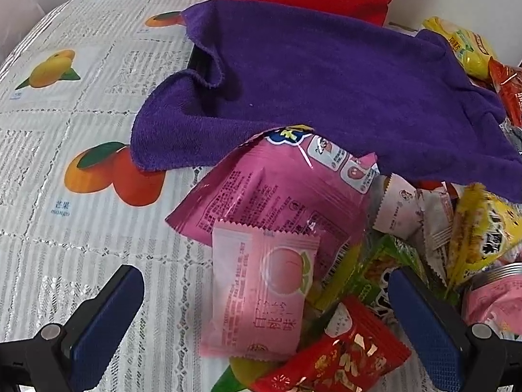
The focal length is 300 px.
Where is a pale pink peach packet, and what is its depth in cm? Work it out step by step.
Pixel: (262, 270)
Opposite edges: (212, 288), (304, 302)
Size in the image = √((304 − 212)² + (302 − 288)²) = 93 px
Real size ≈ 4.6 cm
Distance from the camera = focal length × real size / size in the image = 300 × 4.6 / 93 = 14.8 cm
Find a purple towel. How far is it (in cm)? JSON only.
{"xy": [396, 96], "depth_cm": 29.1}
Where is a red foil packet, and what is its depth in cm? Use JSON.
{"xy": [318, 385], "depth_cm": 12.1}
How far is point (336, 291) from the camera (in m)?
0.158
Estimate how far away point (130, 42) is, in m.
0.286
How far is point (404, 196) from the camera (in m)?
0.205
